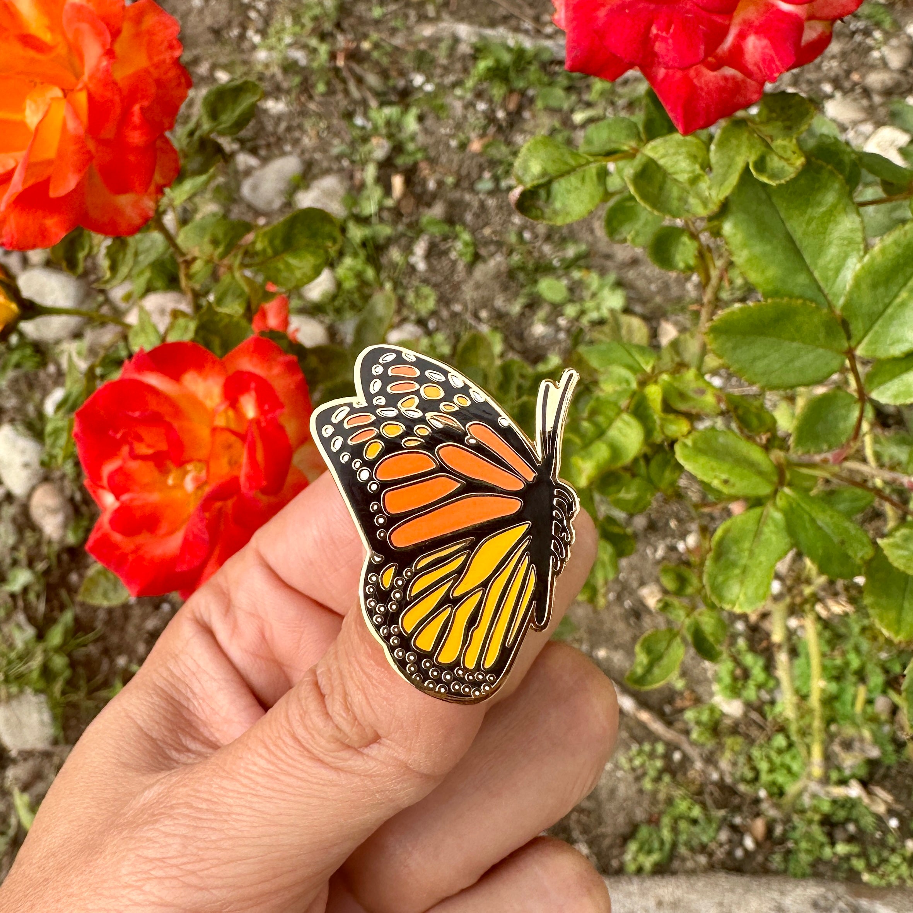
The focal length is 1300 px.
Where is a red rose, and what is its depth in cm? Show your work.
Location: (191, 456)
Endpoints: (114, 570), (269, 342)
Apparent size = √((269 − 114)² + (570 − 342)²) = 276 px
Real size ≈ 8.1 cm
Distance = focal length × real size / apparent size = 1300 × 8.1 / 276 = 38.2 cm
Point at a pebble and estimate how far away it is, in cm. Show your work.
Location: (51, 297)
Endpoints: (47, 267), (56, 342)
Apparent size = √((56 − 47)² + (342 − 267)²) = 76 px
Real size ≈ 3.7 cm
Distance = focal length × real size / apparent size = 1300 × 3.7 / 76 = 63.3 cm
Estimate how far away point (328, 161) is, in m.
0.663
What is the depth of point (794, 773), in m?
0.563
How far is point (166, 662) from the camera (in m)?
0.403
